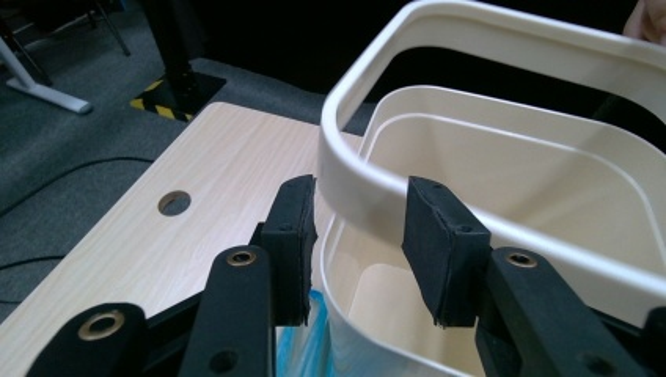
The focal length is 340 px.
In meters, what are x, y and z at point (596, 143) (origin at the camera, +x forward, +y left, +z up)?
(0.212, -0.165, 0.028)

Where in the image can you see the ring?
[346,167]

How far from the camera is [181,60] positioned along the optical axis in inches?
62.13

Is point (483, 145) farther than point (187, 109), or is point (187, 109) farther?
point (187, 109)

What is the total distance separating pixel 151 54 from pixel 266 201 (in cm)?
190.3

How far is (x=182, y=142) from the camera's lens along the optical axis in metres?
0.616

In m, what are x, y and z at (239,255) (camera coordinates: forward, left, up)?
(0.073, 0.020, -0.014)

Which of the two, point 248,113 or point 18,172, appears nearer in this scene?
point 248,113

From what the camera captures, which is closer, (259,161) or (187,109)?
(259,161)

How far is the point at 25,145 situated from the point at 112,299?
1.530 meters

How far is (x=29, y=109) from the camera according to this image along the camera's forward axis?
1.636 metres

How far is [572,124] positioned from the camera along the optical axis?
212 millimetres

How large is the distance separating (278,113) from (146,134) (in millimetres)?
606

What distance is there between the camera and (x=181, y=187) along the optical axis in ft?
1.800

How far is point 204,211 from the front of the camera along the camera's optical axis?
1.711 feet

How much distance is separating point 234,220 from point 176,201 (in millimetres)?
103

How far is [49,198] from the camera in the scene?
1.305 meters

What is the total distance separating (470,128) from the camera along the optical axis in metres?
0.235
